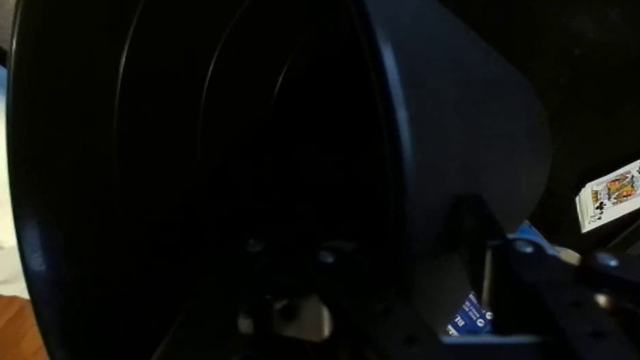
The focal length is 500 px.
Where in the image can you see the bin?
(460, 113)

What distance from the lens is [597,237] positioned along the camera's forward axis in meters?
0.613

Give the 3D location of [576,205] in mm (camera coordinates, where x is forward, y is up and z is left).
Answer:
(572, -29, -300)

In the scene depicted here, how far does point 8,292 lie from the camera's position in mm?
461

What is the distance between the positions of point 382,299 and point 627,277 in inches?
2.15

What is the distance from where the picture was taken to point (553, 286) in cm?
10.2

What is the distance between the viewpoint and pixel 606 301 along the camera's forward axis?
4.39 inches

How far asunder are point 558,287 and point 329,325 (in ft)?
0.158

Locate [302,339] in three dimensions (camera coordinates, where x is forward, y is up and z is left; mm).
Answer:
(101, -31, 3)

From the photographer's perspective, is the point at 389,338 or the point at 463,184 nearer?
the point at 389,338

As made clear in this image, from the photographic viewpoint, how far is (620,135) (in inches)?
20.62

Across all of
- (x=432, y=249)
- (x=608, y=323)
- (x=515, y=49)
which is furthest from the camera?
(x=515, y=49)

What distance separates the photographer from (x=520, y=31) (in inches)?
17.14

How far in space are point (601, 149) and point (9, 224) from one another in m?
0.566

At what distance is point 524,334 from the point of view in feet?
0.325

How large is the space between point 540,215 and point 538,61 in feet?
0.653

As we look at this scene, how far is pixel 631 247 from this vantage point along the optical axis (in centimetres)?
62.8

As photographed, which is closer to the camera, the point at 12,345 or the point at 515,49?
the point at 515,49
